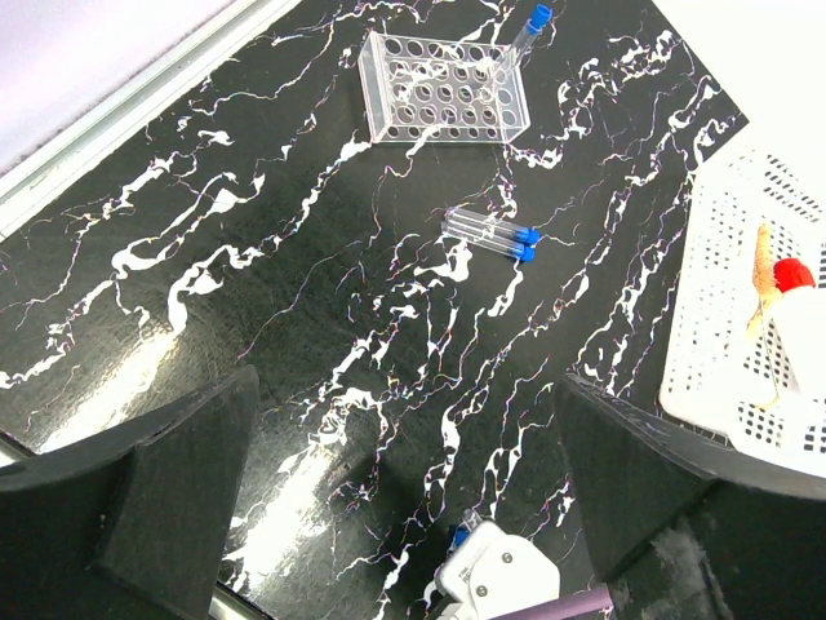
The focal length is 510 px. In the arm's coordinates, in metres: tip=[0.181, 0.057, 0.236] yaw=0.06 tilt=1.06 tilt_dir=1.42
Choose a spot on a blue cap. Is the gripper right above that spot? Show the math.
Blue cap: at (534, 26)
Spot straight below the gripper: (294, 385)
Gap right in the picture ≈ 0.154 m
Gap up in the picture ≈ 0.275 m
Picture right, in the arm's axes = (cos(yaw), sin(yaw)) = (cos(0.06), sin(0.06)) = (0.998, 0.060)
Picture up, in the arm's axes = (-sin(yaw), cos(yaw)) = (-0.060, 0.998)
Move = gap right * picture right + gap up * picture up = 0.154 * (0.998, 0.060) + 0.275 * (-0.060, 0.998) = (0.137, 0.284) m
Target = tip + move = (0.181, 0.057) + (0.137, 0.284) = (0.318, 0.341) m
Distance to move = sqrt(0.137^2 + 0.284^2) = 0.315 m
Lined up (within 0.02 m)? 0.315 >= 0.02, so no
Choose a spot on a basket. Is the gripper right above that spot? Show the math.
Basket: at (718, 380)
Spot straight below the gripper: (294, 385)
Gap right in the picture ≈ 0.322 m
Gap up in the picture ≈ 0.010 m
Picture right, in the arm's axes = (cos(yaw), sin(yaw)) = (cos(0.06), sin(0.06)) = (0.998, 0.060)
Picture up, in the arm's axes = (-sin(yaw), cos(yaw)) = (-0.060, 0.998)
Move = gap right * picture right + gap up * picture up = 0.322 * (0.998, 0.060) + 0.010 * (-0.060, 0.998) = (0.321, 0.029) m
Target = tip + move = (0.181, 0.057) + (0.321, 0.029) = (0.502, 0.086) m
Distance to move = sqrt(0.321^2 + 0.029^2) = 0.322 m
Lined up (within 0.02 m)? 0.322 >= 0.02, so no
